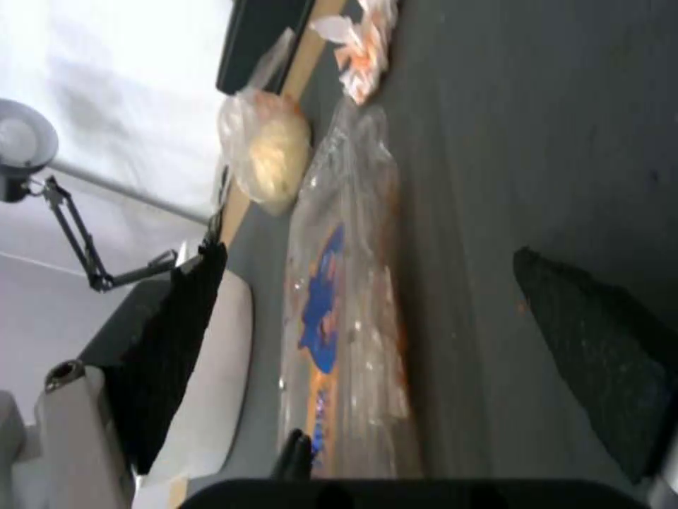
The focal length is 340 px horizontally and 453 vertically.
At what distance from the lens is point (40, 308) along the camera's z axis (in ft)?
3.487

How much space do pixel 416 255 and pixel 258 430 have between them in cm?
23.4

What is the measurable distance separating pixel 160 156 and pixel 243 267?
0.523m

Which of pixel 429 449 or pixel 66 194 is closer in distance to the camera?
pixel 429 449

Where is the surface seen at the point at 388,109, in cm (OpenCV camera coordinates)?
(3.4, -7.7, 24.4)

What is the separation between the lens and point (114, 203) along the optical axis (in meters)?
0.938

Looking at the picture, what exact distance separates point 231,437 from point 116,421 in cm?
34.2

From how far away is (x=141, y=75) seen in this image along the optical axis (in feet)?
2.360

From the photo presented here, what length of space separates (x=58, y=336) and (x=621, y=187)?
4.486 feet

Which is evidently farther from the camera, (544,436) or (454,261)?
(454,261)

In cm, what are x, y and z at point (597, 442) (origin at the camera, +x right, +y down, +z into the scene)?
(7.9, 4.4, 10.5)

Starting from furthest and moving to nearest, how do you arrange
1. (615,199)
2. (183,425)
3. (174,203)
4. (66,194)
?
(174,203), (66,194), (183,425), (615,199)

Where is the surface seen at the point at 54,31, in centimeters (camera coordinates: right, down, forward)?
(-54.9, -32.0, 65.6)

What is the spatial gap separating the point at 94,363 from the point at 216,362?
309mm

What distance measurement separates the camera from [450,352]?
0.161 m

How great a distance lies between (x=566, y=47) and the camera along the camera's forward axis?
138 millimetres

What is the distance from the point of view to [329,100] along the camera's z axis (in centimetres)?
34.3

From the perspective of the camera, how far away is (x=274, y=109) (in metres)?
0.355

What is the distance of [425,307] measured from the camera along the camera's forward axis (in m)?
0.179

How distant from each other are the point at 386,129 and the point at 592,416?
18.4cm

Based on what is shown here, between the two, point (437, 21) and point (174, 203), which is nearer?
point (437, 21)

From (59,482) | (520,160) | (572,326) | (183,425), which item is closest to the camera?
(59,482)

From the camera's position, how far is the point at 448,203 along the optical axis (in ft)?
0.586
